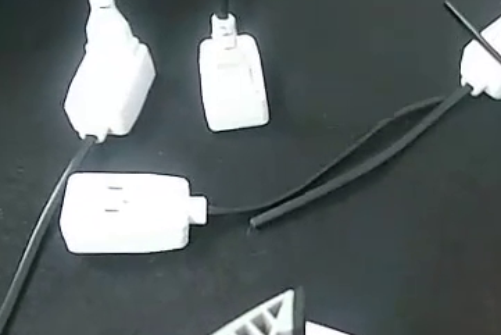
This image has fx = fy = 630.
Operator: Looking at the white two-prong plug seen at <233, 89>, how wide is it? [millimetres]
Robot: 30 mm.
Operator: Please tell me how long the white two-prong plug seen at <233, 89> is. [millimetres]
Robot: 51 mm.
